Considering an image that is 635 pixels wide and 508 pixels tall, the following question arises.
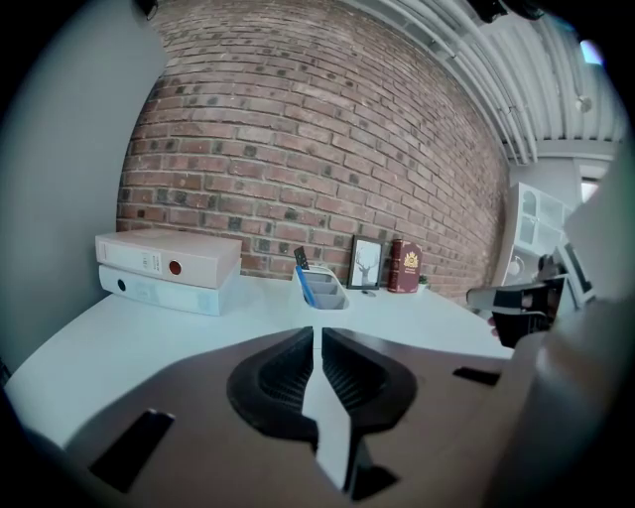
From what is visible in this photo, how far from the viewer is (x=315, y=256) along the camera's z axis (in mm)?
539

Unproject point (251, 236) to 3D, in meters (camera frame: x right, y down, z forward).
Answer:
(-0.208, -0.061, 0.466)

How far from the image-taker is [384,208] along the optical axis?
1.863 feet

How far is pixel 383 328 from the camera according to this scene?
32.8 centimetres

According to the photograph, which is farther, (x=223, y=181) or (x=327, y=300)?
(x=223, y=181)

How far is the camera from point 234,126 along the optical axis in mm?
359

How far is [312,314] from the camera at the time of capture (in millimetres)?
234

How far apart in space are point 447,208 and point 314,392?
1035 millimetres

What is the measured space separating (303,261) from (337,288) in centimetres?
10.3

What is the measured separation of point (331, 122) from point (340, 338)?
634 millimetres

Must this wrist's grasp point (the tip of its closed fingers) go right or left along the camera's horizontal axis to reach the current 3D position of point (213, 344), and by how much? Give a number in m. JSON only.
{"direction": "left", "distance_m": 0.172}

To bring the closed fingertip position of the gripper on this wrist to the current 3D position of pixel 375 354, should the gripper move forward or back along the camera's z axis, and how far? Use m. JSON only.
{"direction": "back", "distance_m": 0.046}

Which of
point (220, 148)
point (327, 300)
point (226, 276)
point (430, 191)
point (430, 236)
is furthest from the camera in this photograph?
point (430, 236)

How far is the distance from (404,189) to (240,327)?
75.5cm

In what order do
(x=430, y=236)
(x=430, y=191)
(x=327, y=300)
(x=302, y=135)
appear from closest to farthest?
(x=327, y=300), (x=302, y=135), (x=430, y=191), (x=430, y=236)

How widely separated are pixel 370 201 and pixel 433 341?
50.2 centimetres

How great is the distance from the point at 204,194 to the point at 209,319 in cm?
37.9

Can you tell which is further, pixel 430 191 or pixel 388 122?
pixel 430 191

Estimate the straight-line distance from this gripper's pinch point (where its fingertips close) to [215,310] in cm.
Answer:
25.2

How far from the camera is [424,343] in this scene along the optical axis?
10.82 inches

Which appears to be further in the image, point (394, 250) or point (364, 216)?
point (394, 250)

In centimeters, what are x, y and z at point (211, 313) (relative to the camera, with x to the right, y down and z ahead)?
(-20.4, 11.4, 25.1)

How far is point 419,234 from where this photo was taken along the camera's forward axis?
2.146 ft

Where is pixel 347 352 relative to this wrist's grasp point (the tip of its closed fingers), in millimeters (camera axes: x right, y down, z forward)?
(11, 2, -34)

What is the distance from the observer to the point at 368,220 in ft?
1.841

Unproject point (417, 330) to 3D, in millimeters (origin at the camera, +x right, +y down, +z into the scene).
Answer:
(268, 199, 325)

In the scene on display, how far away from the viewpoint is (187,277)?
220 mm
